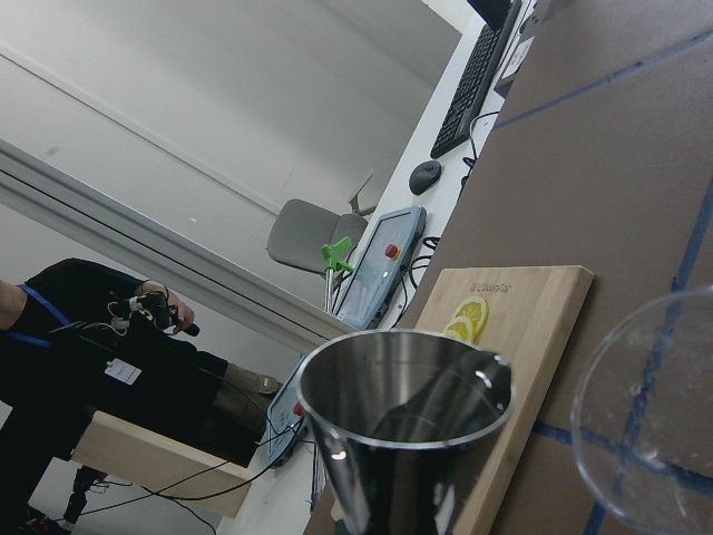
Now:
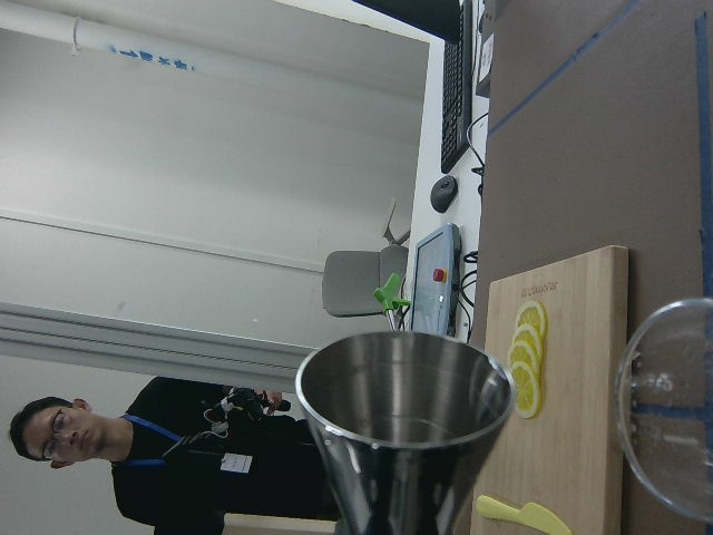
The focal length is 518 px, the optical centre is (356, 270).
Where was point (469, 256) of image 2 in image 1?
[429, 240]
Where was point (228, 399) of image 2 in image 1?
[139, 299]
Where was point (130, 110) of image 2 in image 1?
out of view
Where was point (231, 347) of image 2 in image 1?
[161, 235]
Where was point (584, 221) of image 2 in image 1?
[559, 237]
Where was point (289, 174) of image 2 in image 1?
[279, 106]
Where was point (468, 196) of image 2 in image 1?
[448, 186]
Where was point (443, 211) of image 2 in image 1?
[418, 193]
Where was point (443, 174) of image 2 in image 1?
[431, 158]
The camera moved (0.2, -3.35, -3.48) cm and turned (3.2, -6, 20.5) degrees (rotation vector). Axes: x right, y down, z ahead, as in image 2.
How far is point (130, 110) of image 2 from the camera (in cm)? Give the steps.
Match in image 1: out of view, so can't triangulate
Depth ≈ 262.1 cm
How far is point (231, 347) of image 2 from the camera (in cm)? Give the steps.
Match in image 1: (161, 235)
Lens distortion: small
Without the rotation = (161, 235) rotated by (-3.2, 6, -20.5) degrees = (225, 323)
Parallax in y = 323 − 347 = -24 px
Pixels from centre = 323 − 270 = 53 px
Depth = (focal length × move down − pixels from centre × move ahead) ÷ parallax = (518 × (-3.35) − 53 × (-3.48)) ÷ (-24) = (-1735.3 − (-184.44)) ÷ (-24) = -1550.86 ÷ (-24) = 64.6 cm
